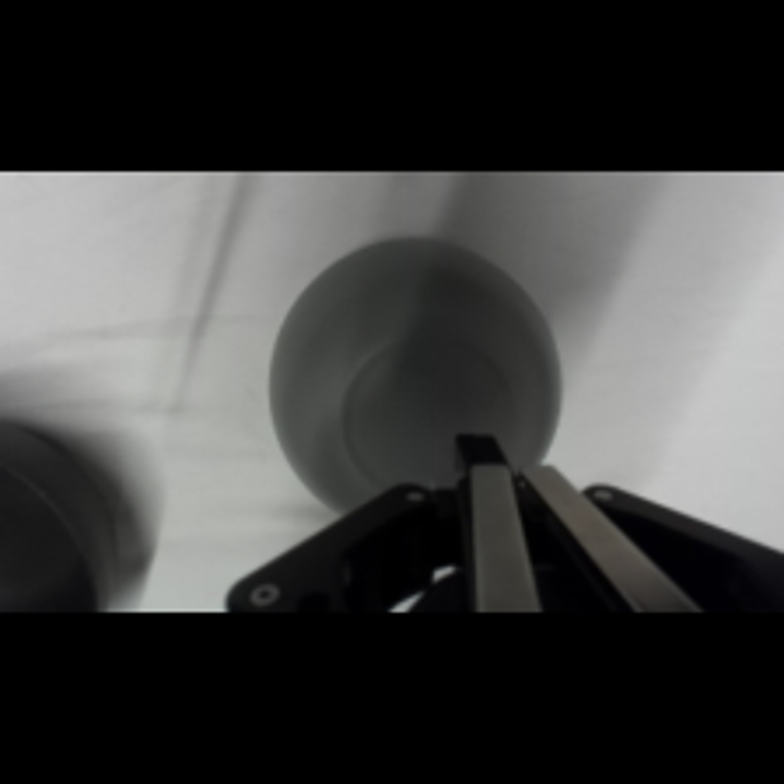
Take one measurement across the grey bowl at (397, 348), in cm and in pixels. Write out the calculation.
Actual size ≈ 14.3 cm
Edge pixels: (272, 399), (547, 332)
Size in the image = √((547 − 272)² + (399 − 332)²) = 283 px
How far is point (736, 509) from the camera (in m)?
0.297
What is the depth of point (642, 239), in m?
0.248
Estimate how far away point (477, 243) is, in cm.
24.0
